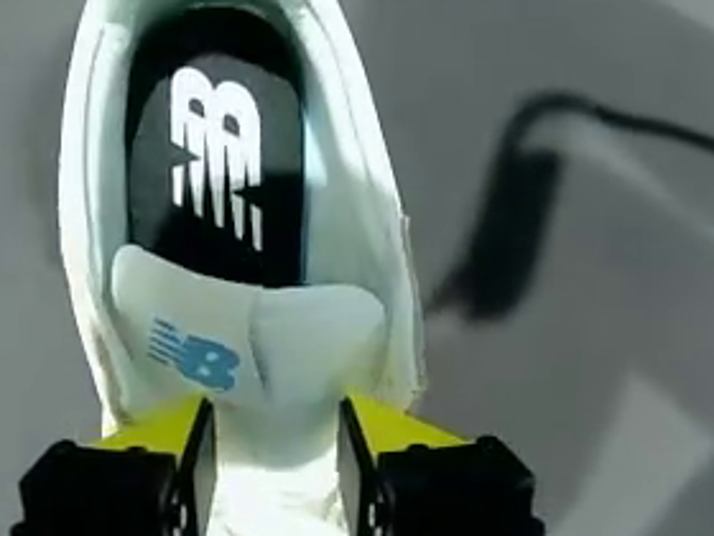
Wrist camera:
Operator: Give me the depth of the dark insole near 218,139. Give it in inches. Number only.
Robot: 6.5
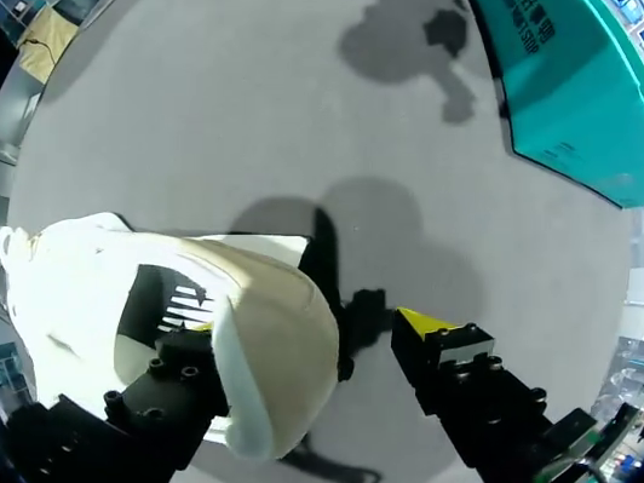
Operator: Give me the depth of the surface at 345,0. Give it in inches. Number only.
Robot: 6.6
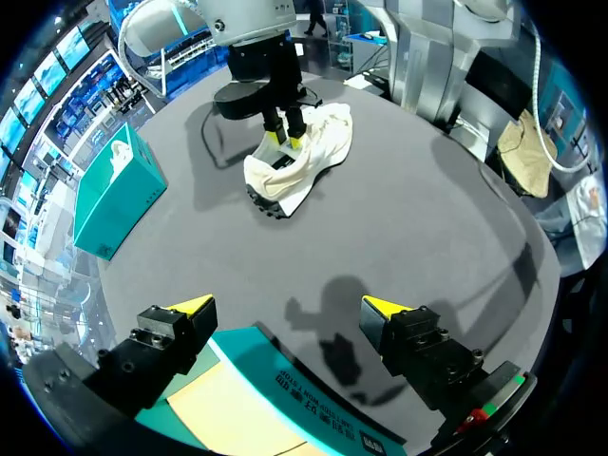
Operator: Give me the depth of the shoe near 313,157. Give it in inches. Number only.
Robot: 12.6
